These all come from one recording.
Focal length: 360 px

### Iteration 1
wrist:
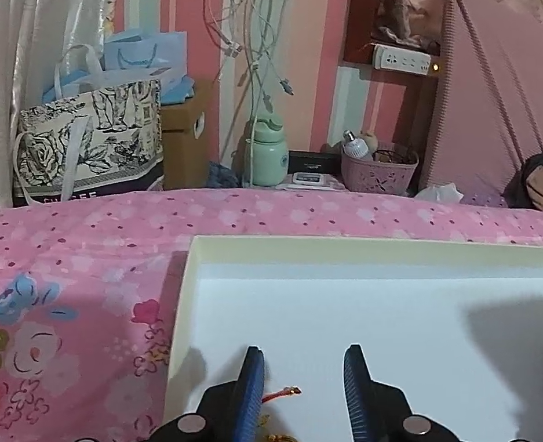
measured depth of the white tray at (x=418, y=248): 21.7 centimeters

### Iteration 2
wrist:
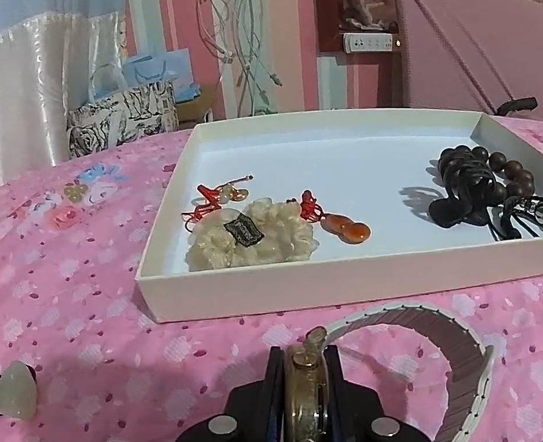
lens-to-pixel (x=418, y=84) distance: 91.4 centimeters
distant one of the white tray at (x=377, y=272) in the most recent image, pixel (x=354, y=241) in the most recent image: pixel (x=354, y=241) in the most recent image
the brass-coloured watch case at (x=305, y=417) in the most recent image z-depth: 8.1 centimeters
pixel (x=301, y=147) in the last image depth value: 36.7 centimeters
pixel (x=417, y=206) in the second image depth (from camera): 26.0 centimeters
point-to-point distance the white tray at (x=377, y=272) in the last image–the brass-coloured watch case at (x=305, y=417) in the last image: 10.4 centimeters
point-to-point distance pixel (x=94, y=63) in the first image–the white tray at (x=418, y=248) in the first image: 59.7 centimeters
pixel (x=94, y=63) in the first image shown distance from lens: 53.4 centimeters
